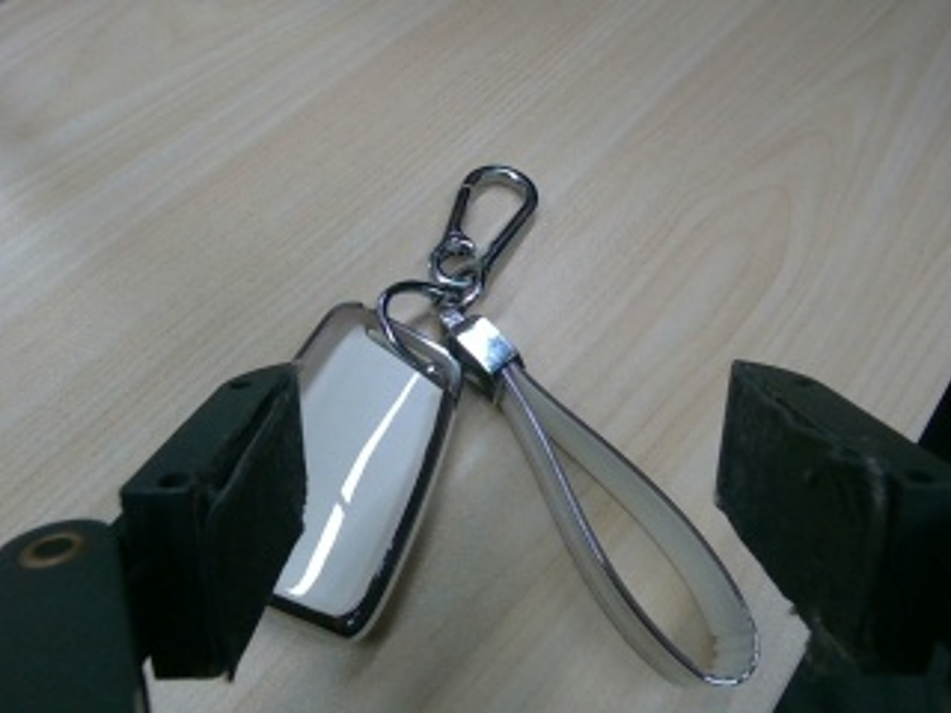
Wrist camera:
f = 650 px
- Not the pixel distance, the real one: how far is the carabiner clip at pixel <462, 268> from the white key fob at pixel <378, 399>?
(A) 0.005 meters
(B) 0.010 meters
(C) 0.044 meters
(D) 0.021 meters
- C
- I'm curious how wide the carabiner clip at pixel <462, 268> is.
(A) 0.018 meters
(B) 0.037 meters
- A
